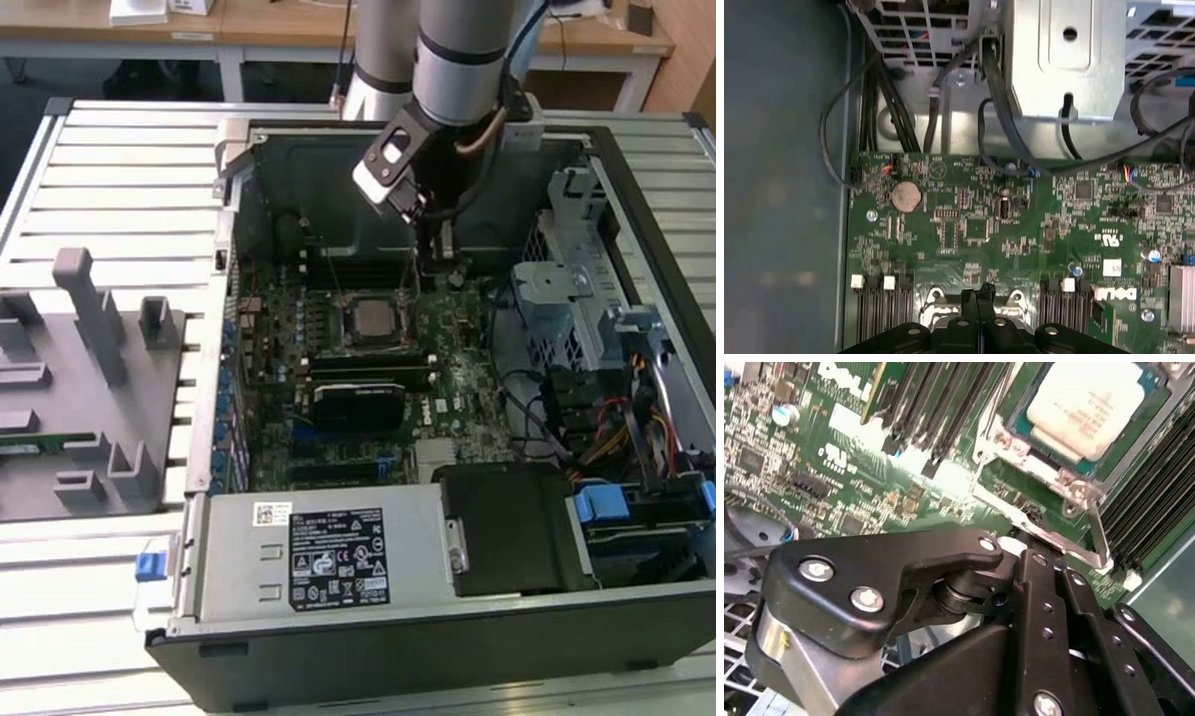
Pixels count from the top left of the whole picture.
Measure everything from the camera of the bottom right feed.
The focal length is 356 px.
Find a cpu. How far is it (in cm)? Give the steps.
Pixel: (1095, 393)
Edge pixels: (1045, 374), (1125, 425)
Size in the image = √((1125 - 1045)² + (425 - 374)²) = 95 px
True size ≈ 4.5 cm
Distance = focal length × true size / size in the image = 356 × 4.5 / 95 = 16.9 cm
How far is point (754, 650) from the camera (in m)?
0.081
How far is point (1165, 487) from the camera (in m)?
0.186
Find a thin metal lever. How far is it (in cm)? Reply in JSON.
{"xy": [1100, 532], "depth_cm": 19.2}
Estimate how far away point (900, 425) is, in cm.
16.5
